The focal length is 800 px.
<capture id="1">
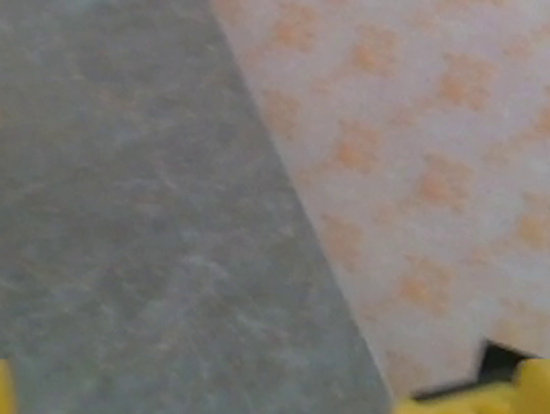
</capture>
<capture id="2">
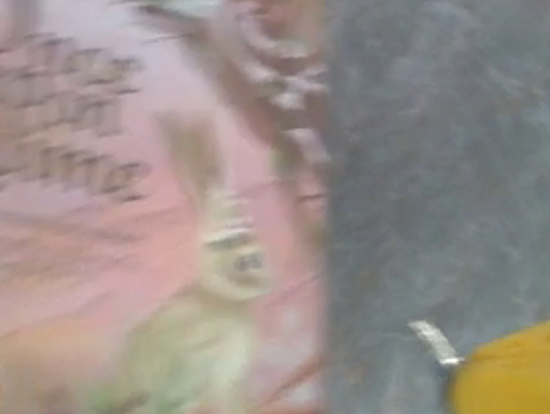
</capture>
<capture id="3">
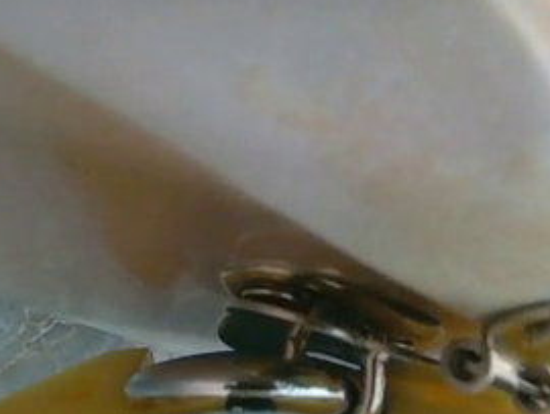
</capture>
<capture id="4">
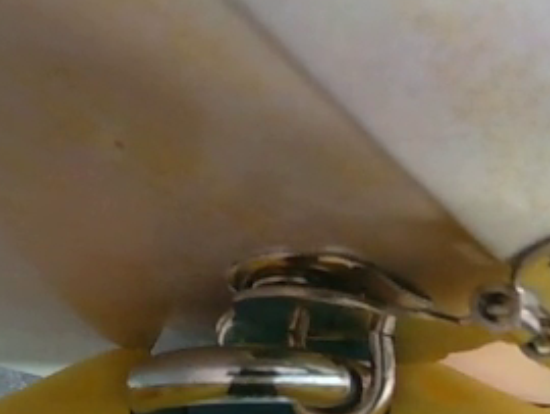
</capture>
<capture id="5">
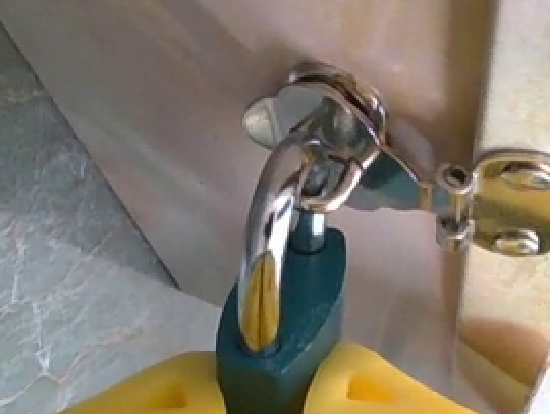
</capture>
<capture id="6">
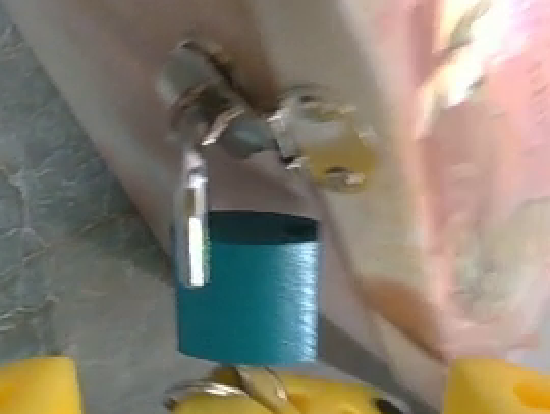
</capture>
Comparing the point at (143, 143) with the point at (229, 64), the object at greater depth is the point at (143, 143).
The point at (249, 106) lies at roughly 11.6 cm from the camera.
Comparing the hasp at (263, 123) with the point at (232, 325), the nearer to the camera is the hasp at (263, 123).
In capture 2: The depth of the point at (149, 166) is 20.8 cm.
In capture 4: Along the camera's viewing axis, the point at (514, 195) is 5.8 cm out.
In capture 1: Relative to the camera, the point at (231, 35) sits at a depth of 85.2 cm.
